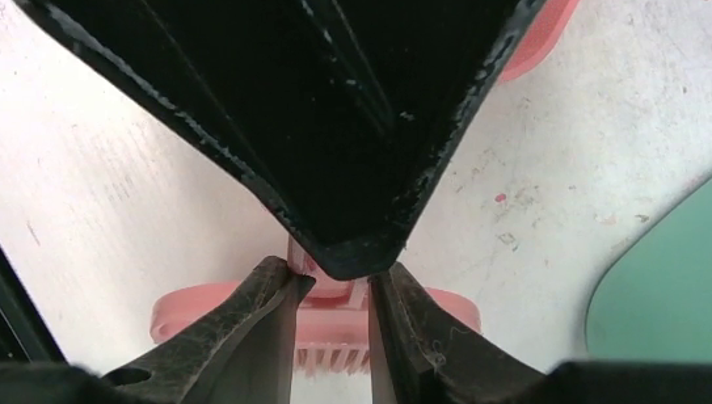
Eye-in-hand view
Camera-to-point at (247, 346) range (cm)?
9.0 centimeters
does the point at (203, 188) sit further than 32 centimeters away from the lens
no
Compare the depth of the point at (656, 298) and the point at (345, 218); which is closer to the camera?
the point at (345, 218)
Is the distance from the camera to the point at (236, 110) greater than the distance to the point at (649, 219)?
no
Estimate depth: the point at (215, 154). Report lengths in cm.
7.9 centimeters
How far is the point at (203, 188) located from the point at (247, 346) (cm)?
17.1 centimeters
